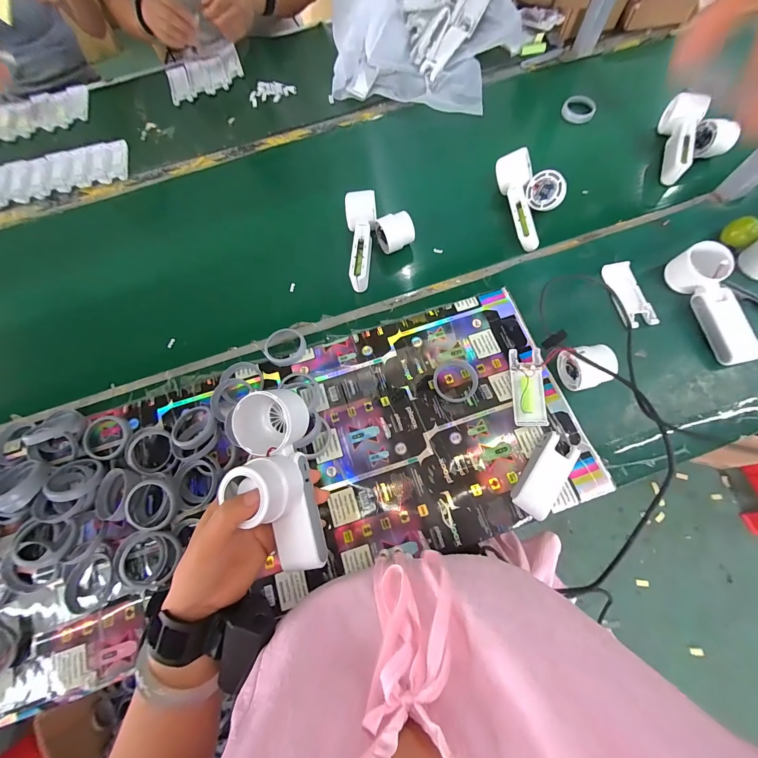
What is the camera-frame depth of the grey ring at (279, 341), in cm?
48.7
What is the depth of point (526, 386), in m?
0.430
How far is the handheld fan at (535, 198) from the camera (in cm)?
53.5
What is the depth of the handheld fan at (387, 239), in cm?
52.6
